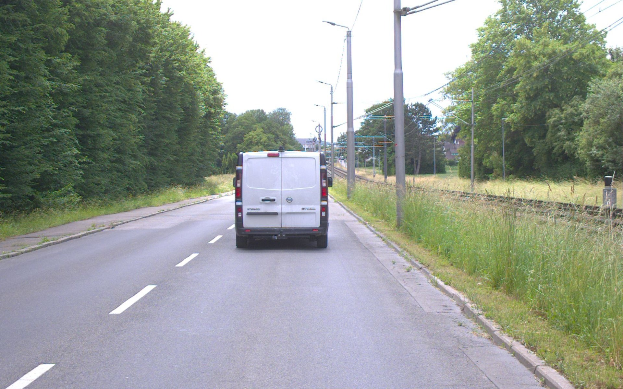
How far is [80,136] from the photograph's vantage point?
43.2 metres

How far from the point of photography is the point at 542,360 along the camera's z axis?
8.76 meters

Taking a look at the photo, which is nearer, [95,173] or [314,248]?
[314,248]

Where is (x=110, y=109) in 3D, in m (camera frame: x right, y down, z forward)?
(-8.87, -3.62, 49.58)

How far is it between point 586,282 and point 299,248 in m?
11.9

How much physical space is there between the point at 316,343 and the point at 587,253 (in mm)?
2677

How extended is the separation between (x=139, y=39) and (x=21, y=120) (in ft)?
53.7

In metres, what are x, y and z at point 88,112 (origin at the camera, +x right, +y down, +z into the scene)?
(-9.42, -3.33, 47.49)

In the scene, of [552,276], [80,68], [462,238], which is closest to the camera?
[552,276]

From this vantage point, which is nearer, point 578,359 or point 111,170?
point 578,359

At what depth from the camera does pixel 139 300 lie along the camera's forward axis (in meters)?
13.0

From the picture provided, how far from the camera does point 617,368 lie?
797 centimetres

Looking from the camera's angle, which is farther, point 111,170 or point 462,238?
point 111,170

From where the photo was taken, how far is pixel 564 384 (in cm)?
782

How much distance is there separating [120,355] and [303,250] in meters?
12.3

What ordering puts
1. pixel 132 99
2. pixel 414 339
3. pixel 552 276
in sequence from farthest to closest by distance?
pixel 132 99 > pixel 552 276 > pixel 414 339

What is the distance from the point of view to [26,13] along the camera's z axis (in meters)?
35.1

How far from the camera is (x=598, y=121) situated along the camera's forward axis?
79199 mm

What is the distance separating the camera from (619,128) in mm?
74940

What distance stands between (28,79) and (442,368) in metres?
31.0

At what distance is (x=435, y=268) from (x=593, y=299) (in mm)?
7863

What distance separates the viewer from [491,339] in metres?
10.4

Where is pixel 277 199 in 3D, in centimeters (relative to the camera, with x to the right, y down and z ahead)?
(-61, 17, 2092)
